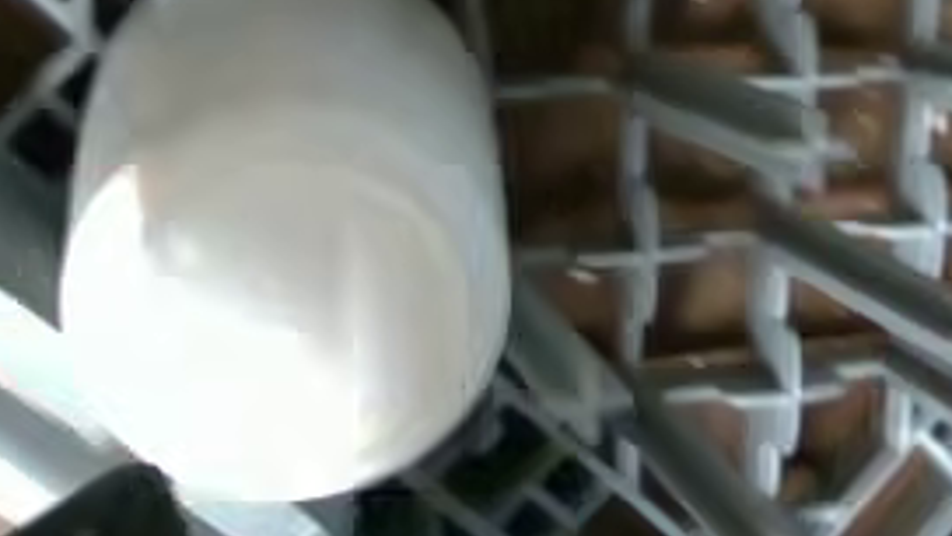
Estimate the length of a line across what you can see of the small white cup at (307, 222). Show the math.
Physical size: about 5.8 cm
Edge pixels: (68, 222), (505, 222)
Apparent size = 505 - 68 = 437 px
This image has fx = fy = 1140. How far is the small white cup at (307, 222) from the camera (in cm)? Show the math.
Depth = focal length * physical size / apparent size = 1140 * 5.8 / 437 = 15.1 cm
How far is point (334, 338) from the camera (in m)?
0.149
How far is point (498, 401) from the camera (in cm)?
25.2
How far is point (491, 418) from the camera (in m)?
0.251
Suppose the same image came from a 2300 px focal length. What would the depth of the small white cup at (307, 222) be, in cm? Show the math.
Depth = focal length * physical size / apparent size = 2300 * 5.8 / 437 = 30.5 cm
